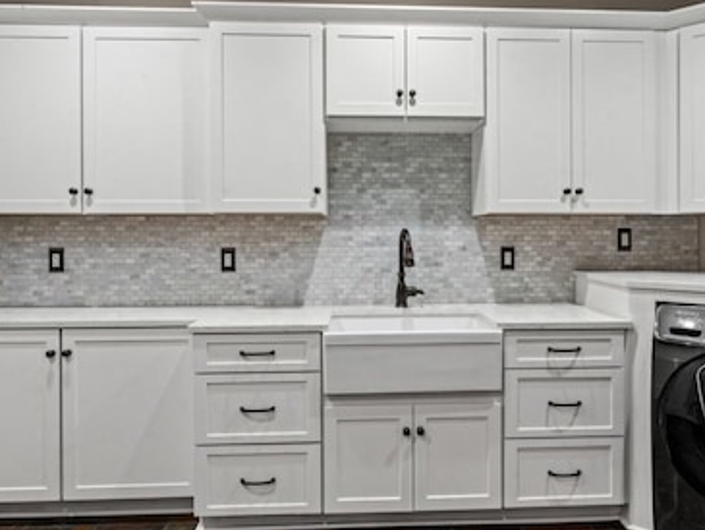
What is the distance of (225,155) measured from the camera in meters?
2.79

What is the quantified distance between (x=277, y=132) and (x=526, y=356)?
1.46 m

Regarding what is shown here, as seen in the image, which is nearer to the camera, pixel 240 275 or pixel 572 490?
pixel 572 490

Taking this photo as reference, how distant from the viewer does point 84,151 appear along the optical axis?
2853 millimetres

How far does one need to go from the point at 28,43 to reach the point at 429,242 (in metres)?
2.08

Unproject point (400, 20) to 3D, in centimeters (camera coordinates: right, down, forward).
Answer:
(22, -111, 272)

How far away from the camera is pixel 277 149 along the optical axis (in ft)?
9.12

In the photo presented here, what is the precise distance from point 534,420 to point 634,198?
3.73ft

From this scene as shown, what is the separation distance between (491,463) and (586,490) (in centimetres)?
42

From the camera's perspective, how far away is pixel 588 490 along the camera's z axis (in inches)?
101

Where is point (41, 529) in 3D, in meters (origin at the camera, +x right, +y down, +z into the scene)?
(-1.28, 1.09, 2.73)

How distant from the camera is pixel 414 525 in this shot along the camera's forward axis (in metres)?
2.59

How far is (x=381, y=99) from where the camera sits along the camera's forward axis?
2748 mm

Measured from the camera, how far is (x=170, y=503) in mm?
2797

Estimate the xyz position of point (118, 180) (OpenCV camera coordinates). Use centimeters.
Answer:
(-106, -39, 287)

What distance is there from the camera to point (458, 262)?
3135 millimetres

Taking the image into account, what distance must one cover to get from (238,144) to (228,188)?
21cm

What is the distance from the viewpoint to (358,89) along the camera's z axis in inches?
108

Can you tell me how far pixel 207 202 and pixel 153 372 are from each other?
2.53 ft

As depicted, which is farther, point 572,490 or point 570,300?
point 570,300
